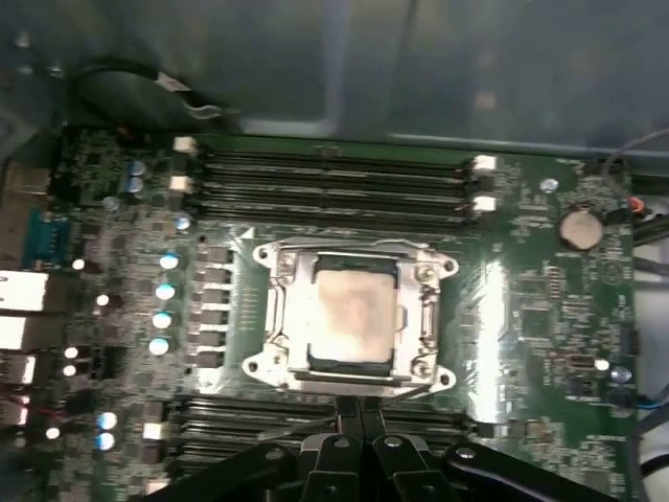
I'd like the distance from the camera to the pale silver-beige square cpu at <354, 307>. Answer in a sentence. Along the camera's viewing axis, the pale silver-beige square cpu at <354, 307> is 7.9 inches out.
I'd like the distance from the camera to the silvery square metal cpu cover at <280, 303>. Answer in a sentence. Along the camera's viewing axis, the silvery square metal cpu cover at <280, 303> is 8.0 inches out.
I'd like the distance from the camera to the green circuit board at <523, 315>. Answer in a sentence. Along the camera's viewing axis, the green circuit board at <523, 315> is 8.2 inches out.
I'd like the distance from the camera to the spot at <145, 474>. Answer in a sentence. Along the camera's viewing axis, the spot at <145, 474> is 7.7 inches out.
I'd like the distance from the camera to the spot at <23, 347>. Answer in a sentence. Along the camera's viewing axis, the spot at <23, 347> is 7.1 inches out.
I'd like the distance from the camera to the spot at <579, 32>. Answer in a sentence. Along the camera's viewing axis, the spot at <579, 32> is 5.1 inches out.
